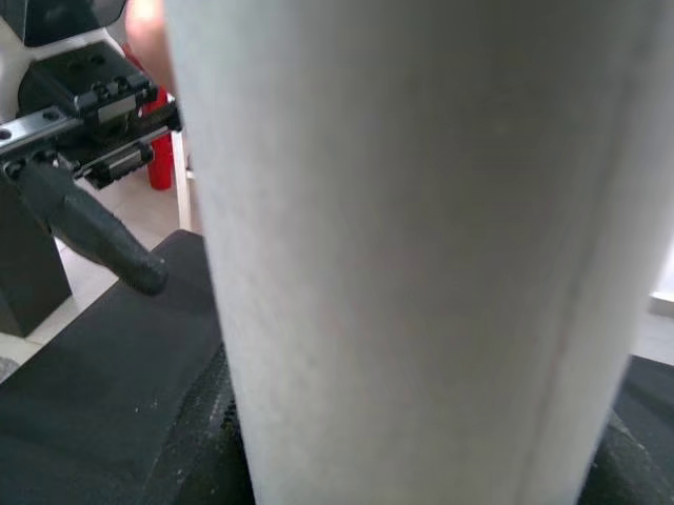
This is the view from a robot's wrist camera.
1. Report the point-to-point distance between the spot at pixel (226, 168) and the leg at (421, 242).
2.4 centimeters.
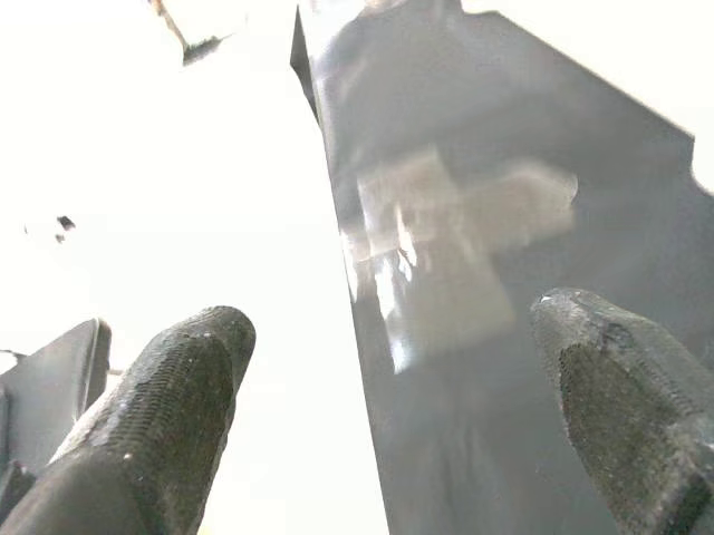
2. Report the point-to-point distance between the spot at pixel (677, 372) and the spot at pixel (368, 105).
35.0 centimeters.
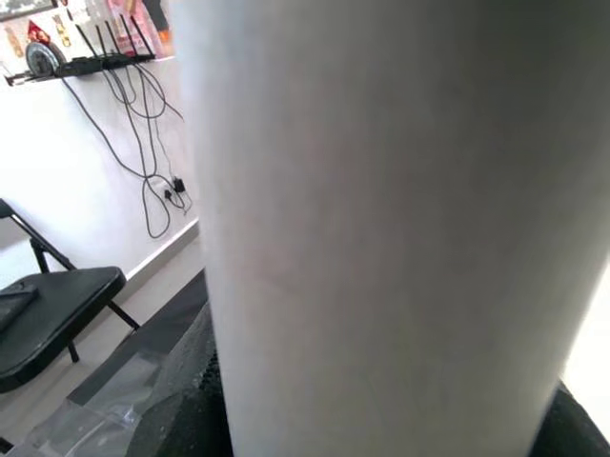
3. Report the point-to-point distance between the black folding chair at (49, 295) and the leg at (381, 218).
106.7 centimeters.
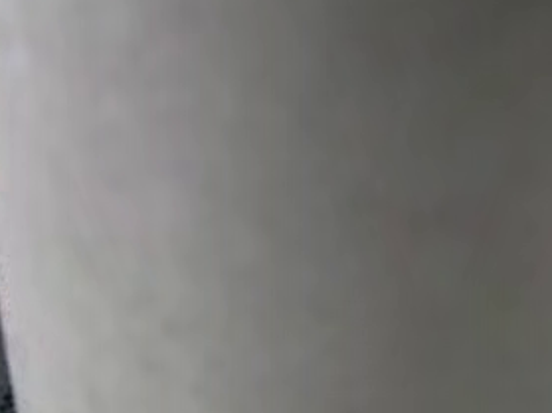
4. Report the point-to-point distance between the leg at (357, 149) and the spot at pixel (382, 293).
1.0 centimeters.
